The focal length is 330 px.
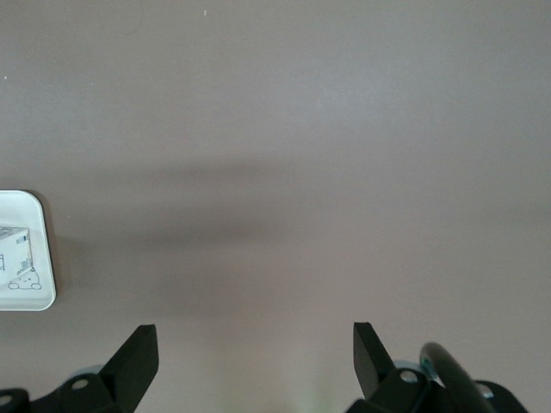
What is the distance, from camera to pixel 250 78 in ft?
1.644

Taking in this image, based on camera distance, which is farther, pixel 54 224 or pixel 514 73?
pixel 54 224

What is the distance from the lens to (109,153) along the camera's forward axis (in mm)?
533

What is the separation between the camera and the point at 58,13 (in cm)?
48.7

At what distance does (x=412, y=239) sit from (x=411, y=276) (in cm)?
6.7

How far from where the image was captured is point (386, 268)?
0.568 m

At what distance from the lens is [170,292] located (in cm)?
58.8

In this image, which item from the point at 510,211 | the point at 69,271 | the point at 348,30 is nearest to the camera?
the point at 348,30

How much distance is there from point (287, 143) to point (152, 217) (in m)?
0.256

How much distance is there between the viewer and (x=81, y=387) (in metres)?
0.101

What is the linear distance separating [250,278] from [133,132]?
0.305m

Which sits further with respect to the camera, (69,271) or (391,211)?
(69,271)

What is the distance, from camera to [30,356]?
0.629m

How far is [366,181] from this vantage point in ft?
1.750

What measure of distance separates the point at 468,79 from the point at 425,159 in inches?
5.13

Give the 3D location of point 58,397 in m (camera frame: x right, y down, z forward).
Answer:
(-0.066, 0.057, 0.099)

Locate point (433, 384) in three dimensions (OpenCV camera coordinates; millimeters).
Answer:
(48, 54, 101)

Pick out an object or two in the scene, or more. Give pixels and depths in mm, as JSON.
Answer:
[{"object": "tray", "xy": [43, 268], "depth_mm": 577}]
